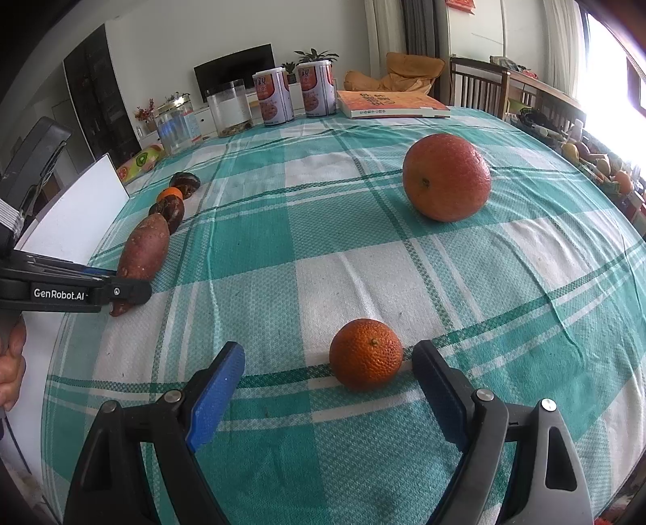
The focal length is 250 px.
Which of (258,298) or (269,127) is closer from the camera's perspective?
(258,298)

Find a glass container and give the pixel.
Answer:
(177, 127)

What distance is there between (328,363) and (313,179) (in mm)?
184

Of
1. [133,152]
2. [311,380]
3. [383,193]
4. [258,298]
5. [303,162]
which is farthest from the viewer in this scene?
[133,152]

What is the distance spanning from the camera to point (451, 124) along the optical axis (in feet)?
1.15

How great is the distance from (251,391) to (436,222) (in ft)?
0.56

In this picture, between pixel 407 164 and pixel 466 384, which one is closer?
pixel 466 384

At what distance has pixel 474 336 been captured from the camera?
0.12 m

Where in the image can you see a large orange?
(447, 176)

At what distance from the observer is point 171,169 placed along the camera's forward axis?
36.4cm

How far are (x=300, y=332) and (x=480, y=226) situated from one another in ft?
0.53

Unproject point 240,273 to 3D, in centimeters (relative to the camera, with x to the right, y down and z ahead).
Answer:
(-6.1, -0.3, 16.7)

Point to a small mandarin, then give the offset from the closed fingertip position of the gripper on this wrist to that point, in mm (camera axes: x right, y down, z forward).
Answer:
(366, 353), offset (15, -6, -33)

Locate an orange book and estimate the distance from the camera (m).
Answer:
(391, 104), 0.374 m

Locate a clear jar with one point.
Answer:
(229, 108)

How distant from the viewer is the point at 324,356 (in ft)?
0.40

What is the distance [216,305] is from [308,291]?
0.06m

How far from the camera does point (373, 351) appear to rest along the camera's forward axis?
0.315 feet

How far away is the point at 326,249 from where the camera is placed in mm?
172

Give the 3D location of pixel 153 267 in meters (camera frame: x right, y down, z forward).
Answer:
(-0.140, -0.008, 0.166)

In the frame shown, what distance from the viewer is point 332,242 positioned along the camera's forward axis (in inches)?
6.92

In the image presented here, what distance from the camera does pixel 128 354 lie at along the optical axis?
0.13m
